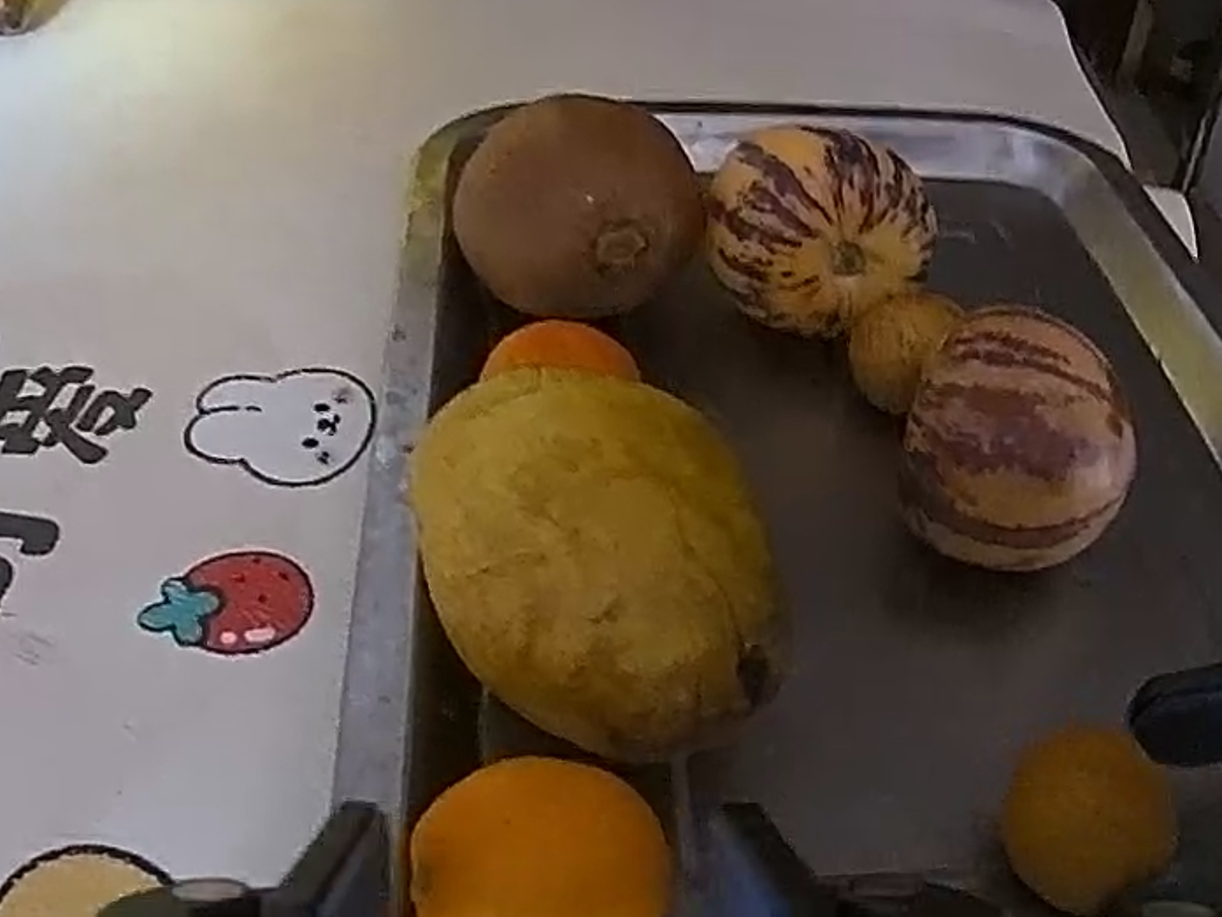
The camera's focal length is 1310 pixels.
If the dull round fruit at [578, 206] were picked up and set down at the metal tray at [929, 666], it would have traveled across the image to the right.
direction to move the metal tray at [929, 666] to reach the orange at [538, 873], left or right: left
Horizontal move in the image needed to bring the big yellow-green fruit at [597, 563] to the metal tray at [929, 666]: right.
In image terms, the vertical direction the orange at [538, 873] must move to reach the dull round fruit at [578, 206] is up.
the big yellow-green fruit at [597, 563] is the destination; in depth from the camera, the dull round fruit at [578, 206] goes closer
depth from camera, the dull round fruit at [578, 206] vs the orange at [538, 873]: farther
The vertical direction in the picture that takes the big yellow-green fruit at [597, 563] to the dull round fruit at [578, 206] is up.
